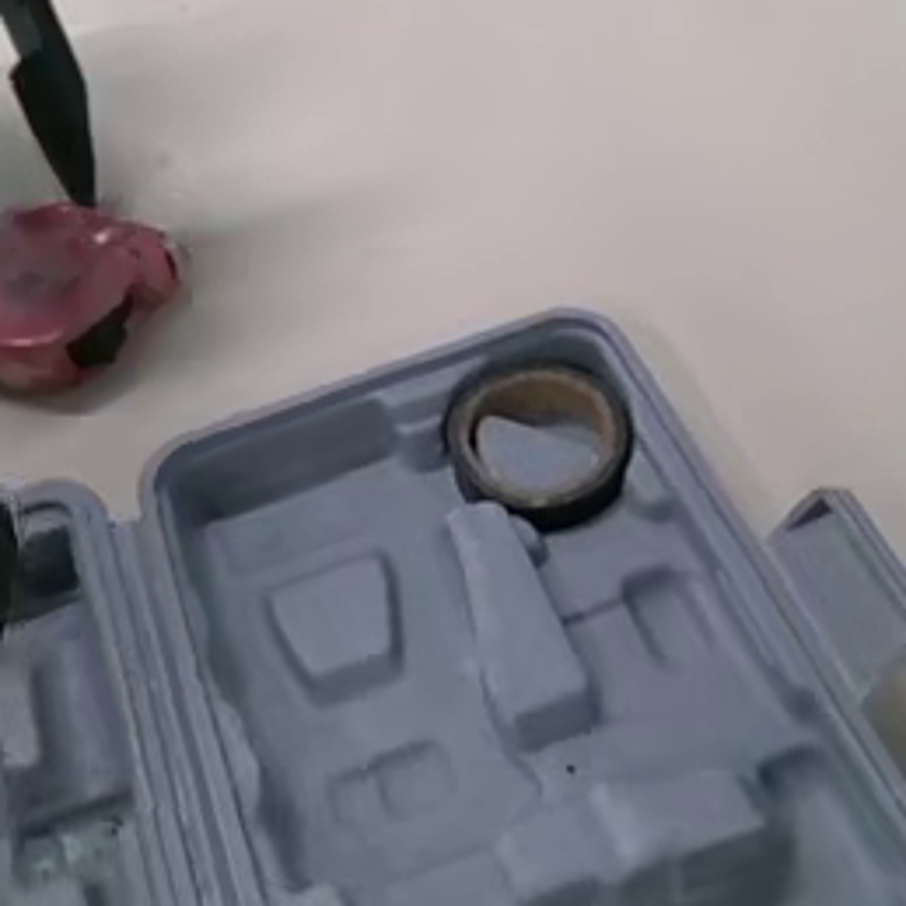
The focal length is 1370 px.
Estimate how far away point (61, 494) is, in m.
0.321
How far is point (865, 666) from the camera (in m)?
0.259
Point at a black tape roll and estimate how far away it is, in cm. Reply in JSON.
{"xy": [526, 397], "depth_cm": 33.3}
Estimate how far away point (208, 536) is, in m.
0.329
